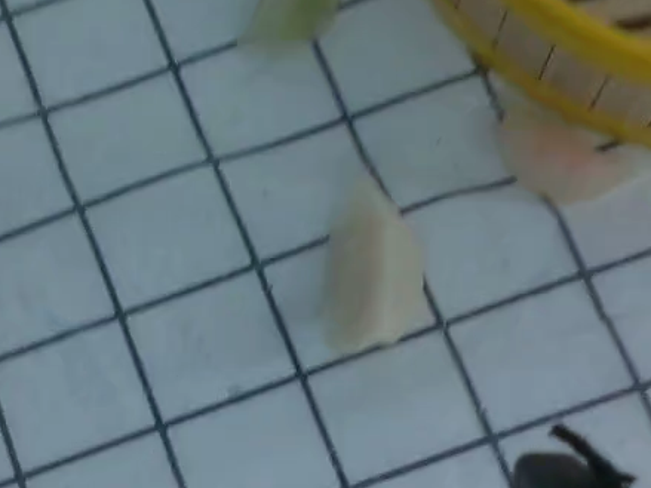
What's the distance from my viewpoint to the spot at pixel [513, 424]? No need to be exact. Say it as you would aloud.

seventeen inches

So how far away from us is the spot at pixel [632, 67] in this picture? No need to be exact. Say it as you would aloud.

fifteen inches

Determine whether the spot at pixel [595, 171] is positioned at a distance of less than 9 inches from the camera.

no

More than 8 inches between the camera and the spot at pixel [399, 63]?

yes

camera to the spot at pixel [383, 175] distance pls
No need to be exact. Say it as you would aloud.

eighteen inches

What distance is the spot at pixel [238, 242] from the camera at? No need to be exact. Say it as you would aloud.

eighteen inches

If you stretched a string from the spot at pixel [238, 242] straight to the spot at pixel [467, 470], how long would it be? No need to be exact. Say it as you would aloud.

four inches

